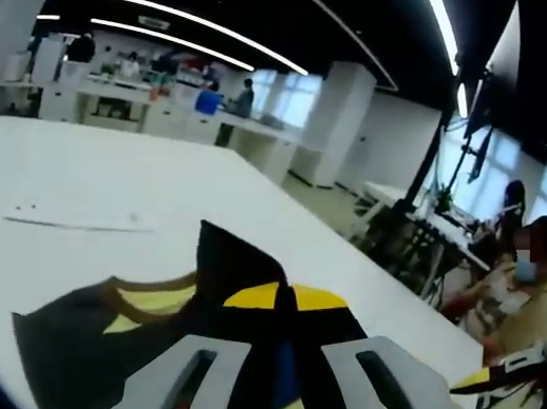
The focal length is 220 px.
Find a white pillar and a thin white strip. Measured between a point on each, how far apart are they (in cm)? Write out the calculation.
White pillar: pixel (349, 89), depth ~ 388.2 cm
Thin white strip: pixel (197, 47), depth ~ 475.3 cm
Offset in the image plane ~ 398.2 cm
Depth offset = 475.3 - 388.2 = 87.1 cm
Distance = sqrt(offset in the image plane**2 + depth offset**2) = sqrt(398.2**2 + 87.1**2) = 407.6 cm
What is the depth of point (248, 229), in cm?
44.3
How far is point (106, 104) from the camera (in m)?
3.172
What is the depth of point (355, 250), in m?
0.537
